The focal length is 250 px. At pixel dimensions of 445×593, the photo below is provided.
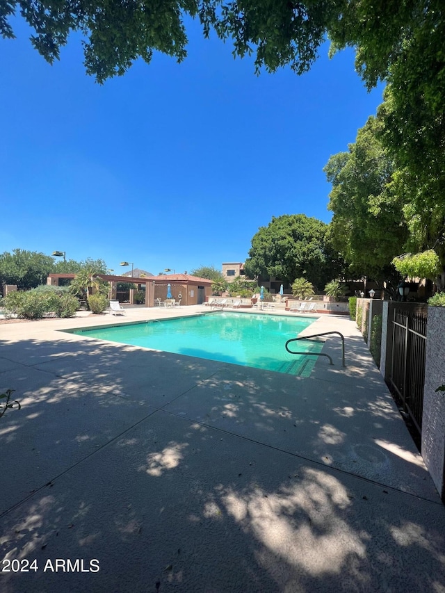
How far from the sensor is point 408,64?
123 inches

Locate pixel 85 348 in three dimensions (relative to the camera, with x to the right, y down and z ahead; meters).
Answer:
(-3.58, 1.36, 6.60)

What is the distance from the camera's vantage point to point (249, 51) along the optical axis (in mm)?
3363

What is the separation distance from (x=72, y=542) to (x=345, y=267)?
94.2 ft

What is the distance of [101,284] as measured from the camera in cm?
1853

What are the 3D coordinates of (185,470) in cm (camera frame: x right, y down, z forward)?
(-32, 150, 217)

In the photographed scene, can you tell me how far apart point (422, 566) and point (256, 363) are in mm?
6290

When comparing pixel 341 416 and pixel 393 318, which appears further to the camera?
pixel 393 318

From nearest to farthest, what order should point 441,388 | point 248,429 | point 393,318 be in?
point 441,388, point 248,429, point 393,318

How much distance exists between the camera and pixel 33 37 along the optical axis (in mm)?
3365

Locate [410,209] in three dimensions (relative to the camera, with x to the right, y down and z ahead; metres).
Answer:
(6.09, -2.81, 8.20)

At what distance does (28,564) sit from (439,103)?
541 cm

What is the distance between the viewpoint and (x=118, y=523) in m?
1.67

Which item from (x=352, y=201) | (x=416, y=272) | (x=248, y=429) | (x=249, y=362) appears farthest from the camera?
(x=352, y=201)

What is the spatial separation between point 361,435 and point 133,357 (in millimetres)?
4703

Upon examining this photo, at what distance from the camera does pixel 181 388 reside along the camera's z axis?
4.06 m

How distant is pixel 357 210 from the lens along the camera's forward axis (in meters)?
13.2

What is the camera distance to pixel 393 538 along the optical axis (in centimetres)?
160

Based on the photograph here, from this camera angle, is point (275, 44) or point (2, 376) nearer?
point (275, 44)

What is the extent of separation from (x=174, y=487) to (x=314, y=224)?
31663 millimetres

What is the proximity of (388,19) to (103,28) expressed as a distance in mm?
3470

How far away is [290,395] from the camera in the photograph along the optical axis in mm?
3906
